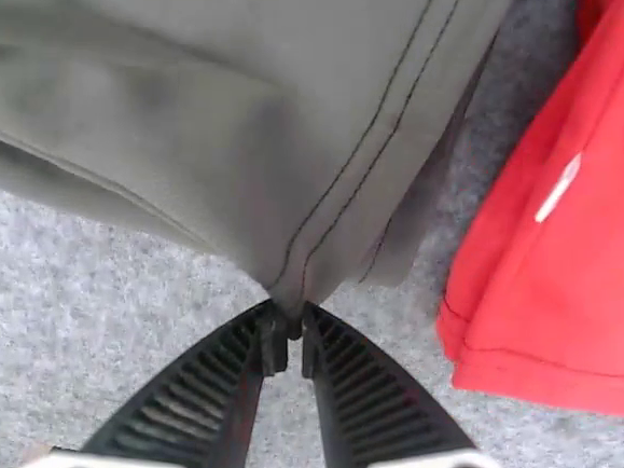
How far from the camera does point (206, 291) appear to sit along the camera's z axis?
0.613ft

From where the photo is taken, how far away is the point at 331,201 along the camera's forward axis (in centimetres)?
14.3

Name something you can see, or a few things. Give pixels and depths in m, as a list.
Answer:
- olive shirt (295,117): 0.141 m
- red shirt (574,214): 0.134 m

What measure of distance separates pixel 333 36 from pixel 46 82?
0.080m

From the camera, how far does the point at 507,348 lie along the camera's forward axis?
161 millimetres

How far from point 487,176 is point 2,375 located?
21.2cm

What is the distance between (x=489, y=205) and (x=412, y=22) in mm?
60

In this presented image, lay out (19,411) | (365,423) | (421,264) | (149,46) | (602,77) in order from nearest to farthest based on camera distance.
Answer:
1. (365,423)
2. (602,77)
3. (149,46)
4. (421,264)
5. (19,411)

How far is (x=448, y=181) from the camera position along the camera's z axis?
0.536 ft

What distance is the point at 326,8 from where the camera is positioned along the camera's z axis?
0.133 m

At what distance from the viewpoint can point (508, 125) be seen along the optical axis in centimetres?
15.5

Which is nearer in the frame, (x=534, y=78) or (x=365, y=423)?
(x=365, y=423)

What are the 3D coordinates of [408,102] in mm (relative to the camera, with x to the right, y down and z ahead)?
(28, -38, 140)

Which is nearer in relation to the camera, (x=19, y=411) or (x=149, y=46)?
(x=149, y=46)

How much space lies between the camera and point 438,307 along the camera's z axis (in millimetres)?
185

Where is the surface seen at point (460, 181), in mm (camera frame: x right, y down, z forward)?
(50, -18, 163)

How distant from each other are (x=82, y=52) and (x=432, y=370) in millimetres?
167

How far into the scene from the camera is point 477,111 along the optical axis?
153 millimetres
